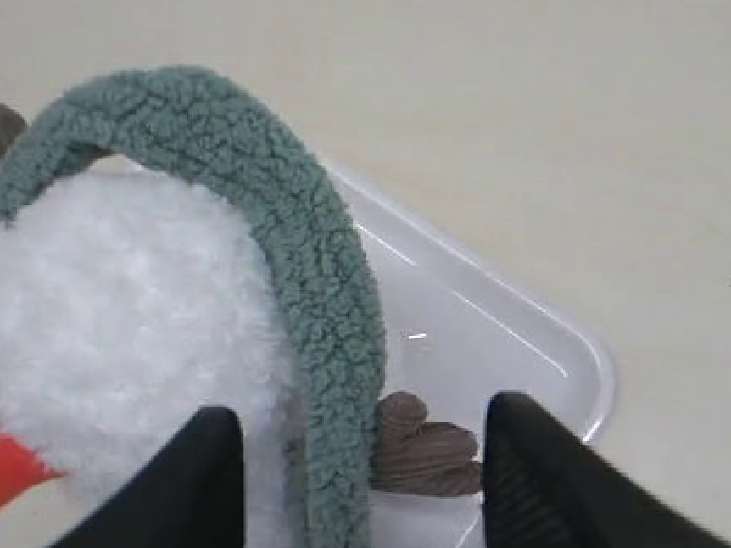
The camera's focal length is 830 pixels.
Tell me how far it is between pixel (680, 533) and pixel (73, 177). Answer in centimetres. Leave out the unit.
20.1

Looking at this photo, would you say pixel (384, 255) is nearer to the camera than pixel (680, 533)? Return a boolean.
false

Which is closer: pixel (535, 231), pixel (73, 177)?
pixel (73, 177)

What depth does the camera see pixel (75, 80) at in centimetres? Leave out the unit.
47.2

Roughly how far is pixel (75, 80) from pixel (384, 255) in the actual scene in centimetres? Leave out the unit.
21.2

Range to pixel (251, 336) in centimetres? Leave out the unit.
23.1

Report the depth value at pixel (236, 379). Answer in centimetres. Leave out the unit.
22.9

